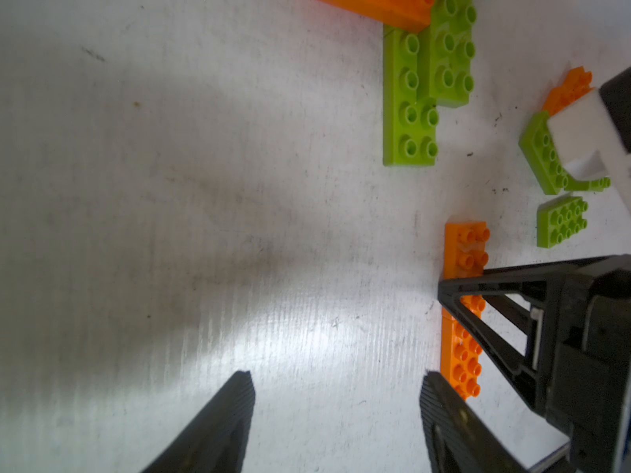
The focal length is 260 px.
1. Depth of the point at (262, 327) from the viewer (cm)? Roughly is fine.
13 centimetres
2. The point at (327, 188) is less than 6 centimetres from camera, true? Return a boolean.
False
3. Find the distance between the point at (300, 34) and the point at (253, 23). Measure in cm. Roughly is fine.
2 centimetres
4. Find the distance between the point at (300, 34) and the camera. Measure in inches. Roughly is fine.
5 inches
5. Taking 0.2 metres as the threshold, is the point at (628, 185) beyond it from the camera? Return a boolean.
False
